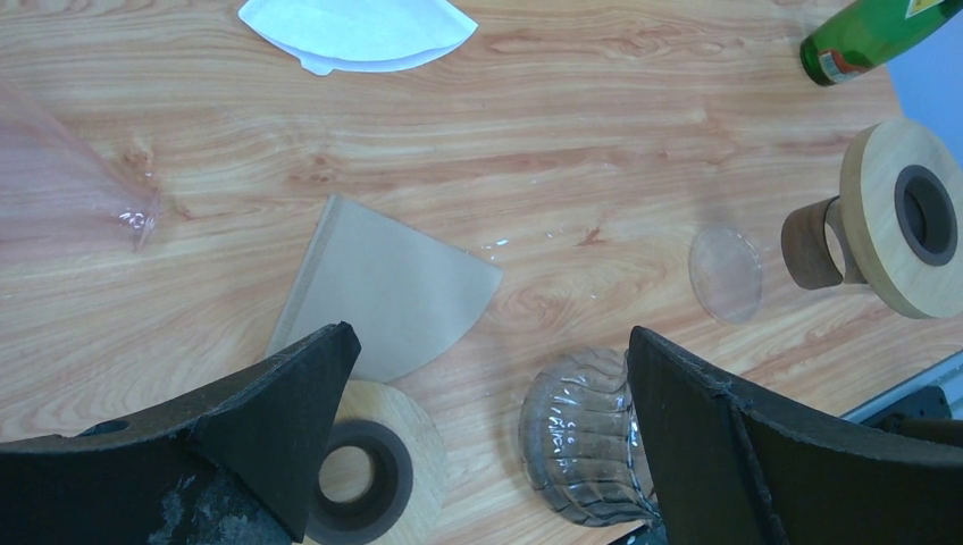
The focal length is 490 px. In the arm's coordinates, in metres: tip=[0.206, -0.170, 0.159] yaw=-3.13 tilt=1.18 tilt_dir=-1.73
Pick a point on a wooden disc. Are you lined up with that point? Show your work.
Wooden disc: pixel (918, 286)
Going straight down, the gripper lands at: (386, 366)
Error right in the picture ~ 0.261 m
Error up in the picture ~ 0.042 m
Picture right, in the arm's axes = (cos(yaw), sin(yaw)) = (cos(-3.13), sin(-3.13)) = (-1.000, -0.012)
Picture up, in the arm's axes = (-sin(yaw), cos(yaw)) = (0.012, -1.000)
Move = error right * picture right + error up * picture up = 0.261 * (-1.000, -0.012) + 0.042 * (0.012, -1.000) = (-0.260, -0.045) m
Target = tip + move = (0.206, -0.170) + (-0.260, -0.045) = (-0.054, -0.215) m
Distance to move = sqrt((-0.260)**2 + (-0.045)**2) = 0.264 m
Lined up (within 0.02 m)? 0.264 >= 0.02, so no
